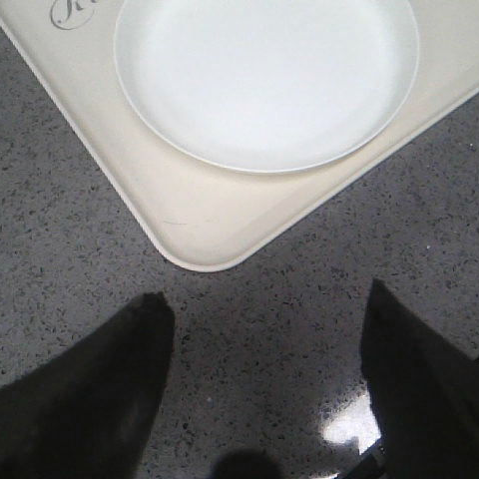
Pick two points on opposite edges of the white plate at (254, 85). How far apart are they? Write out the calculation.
True size ≈ 17.2 cm
Edge pixels: (122, 86), (411, 86)
Size in pixels = 411 − 122 = 289 px
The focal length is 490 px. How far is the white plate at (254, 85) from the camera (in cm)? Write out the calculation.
Distance = focal length × true size ÷ size in pixels = 490 × 17.2 ÷ 289 = 29.2 cm
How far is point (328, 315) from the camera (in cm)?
25.8
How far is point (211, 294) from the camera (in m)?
0.26
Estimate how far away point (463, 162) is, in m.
0.29
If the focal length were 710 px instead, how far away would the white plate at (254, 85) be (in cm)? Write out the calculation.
Distance = focal length × true size ÷ size in pixels = 710 × 17.2 ÷ 289 = 42.3 cm
